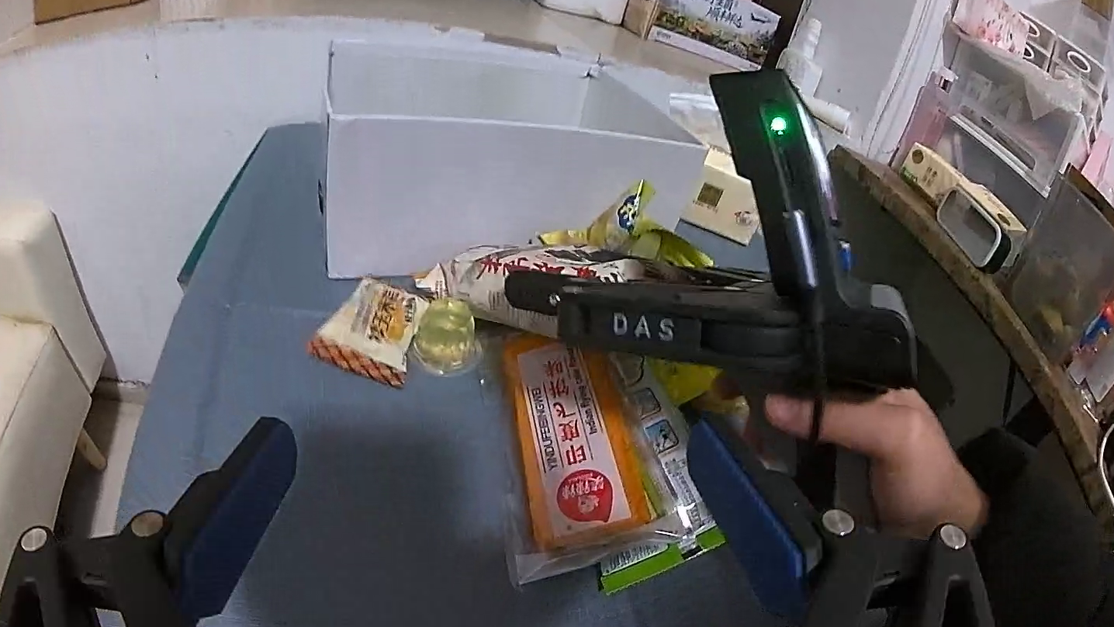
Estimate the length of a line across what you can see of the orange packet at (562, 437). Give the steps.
Real span: about 5.4 cm
Edges: (520, 445), (627, 427)
Span in pixels = sqrt((627 - 520)^2 + (445 - 427)^2) = 109 px
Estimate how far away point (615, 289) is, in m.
0.170
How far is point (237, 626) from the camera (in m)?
0.141
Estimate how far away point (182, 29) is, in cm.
39.4
